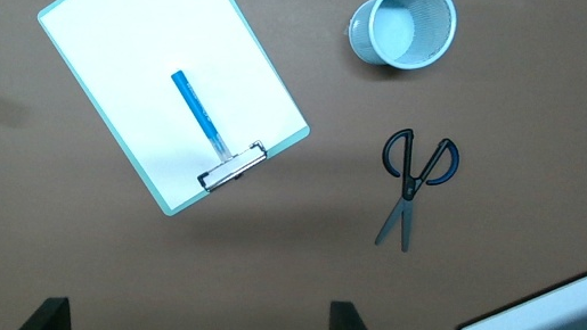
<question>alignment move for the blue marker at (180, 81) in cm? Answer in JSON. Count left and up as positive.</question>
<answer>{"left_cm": 5, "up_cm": 10}</answer>
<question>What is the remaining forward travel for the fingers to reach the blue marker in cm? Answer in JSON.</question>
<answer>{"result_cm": 39}</answer>
